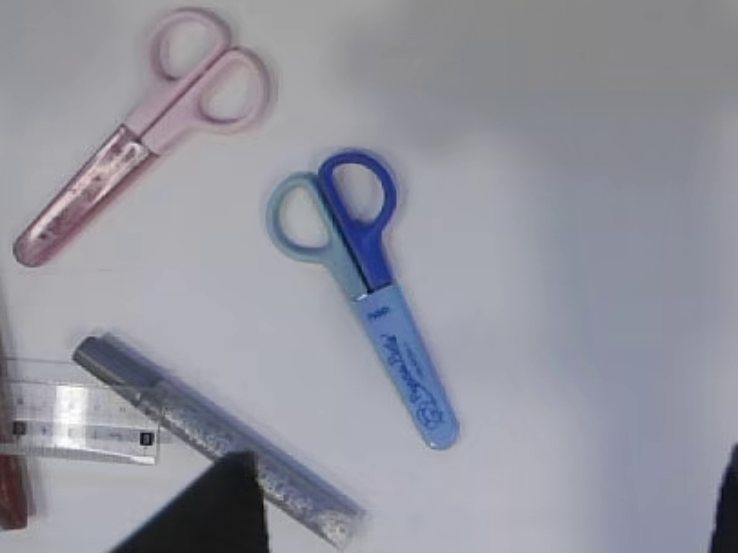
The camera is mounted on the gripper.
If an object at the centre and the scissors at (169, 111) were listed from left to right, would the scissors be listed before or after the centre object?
before

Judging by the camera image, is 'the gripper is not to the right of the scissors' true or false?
false

